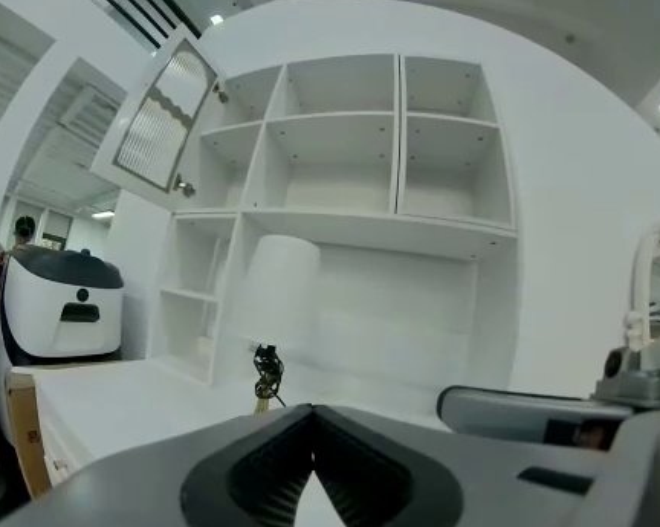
line length the surface at x=379, y=240 to the lamp at x=268, y=371 (centimeters): 47.3
distant one of the lamp at x=268, y=371, the surface at x=292, y=234: surface at x=292, y=234
the surface at x=284, y=145 camera depth (centimeters): 76.6
the surface at x=258, y=290 distance from viewpoint (centimeters): 33.8
estimated depth of the surface at x=379, y=240 (centimeters): 67.1
measured distance the surface at x=150, y=258 to the surface at x=292, y=234 (centimeters): 90.8
the surface at x=150, y=258 depth value (centimeters): 105.4
the surface at x=472, y=184 camera range (centimeters): 72.0
